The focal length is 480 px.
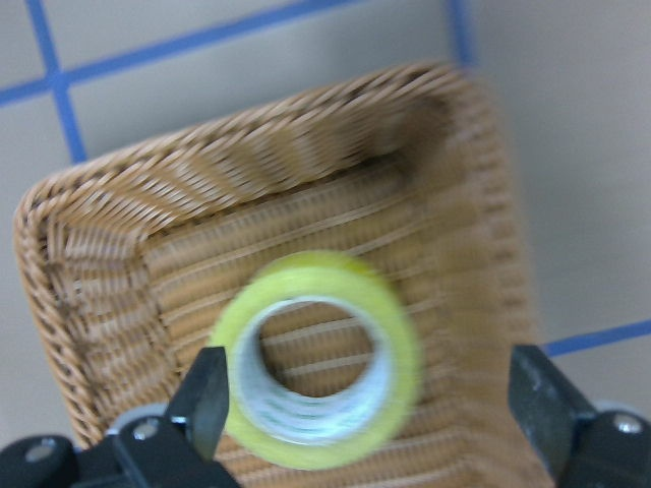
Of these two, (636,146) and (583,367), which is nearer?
(636,146)

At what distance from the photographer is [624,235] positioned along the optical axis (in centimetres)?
29.1

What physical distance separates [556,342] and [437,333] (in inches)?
3.18

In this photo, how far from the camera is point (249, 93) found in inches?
11.17

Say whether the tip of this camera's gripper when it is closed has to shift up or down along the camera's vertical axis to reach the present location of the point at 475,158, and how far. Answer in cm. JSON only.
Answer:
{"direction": "up", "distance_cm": 7.8}

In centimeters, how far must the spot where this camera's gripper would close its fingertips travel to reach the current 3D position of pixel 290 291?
8.6

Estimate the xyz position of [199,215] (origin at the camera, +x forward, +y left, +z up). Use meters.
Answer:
(0.288, 0.081, 0.016)

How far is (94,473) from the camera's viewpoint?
95 millimetres

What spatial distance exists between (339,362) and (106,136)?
20.0cm

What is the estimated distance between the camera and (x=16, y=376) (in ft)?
1.065

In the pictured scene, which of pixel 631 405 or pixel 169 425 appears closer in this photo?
pixel 169 425

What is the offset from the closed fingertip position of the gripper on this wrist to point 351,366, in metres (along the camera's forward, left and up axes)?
(0.139, 0.000, -0.039)

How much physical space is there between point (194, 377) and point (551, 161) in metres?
0.246

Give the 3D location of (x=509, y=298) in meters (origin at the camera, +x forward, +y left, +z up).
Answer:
(0.233, -0.086, -0.028)

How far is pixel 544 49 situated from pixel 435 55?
63 mm

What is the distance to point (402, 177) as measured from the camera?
27.6cm

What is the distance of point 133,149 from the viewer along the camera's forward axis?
22.6cm

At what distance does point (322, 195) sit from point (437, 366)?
0.126 metres

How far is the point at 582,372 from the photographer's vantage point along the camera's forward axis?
306mm

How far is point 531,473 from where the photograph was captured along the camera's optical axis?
25.7 centimetres

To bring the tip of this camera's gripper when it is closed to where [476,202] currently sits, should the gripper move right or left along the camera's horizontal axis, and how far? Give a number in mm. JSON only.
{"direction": "right", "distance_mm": 58}

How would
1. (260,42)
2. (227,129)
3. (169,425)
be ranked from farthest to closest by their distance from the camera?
(260,42) → (227,129) → (169,425)

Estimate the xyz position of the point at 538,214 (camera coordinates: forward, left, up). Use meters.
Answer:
(0.289, -0.124, 0.017)

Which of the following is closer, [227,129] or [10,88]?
[227,129]

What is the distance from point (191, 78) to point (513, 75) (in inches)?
7.45

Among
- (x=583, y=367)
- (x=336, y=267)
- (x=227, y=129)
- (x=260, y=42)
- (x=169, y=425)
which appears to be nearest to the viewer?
(x=169, y=425)

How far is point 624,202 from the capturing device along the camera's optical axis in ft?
0.945
